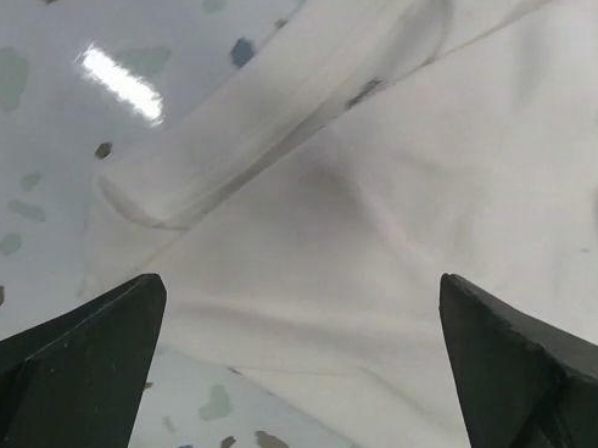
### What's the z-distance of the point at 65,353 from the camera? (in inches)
3.7

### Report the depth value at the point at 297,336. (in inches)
8.6

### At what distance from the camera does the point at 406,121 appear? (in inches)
7.3

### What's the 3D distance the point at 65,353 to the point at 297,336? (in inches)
5.3

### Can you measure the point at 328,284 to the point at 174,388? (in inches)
3.5

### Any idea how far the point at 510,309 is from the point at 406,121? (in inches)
3.9

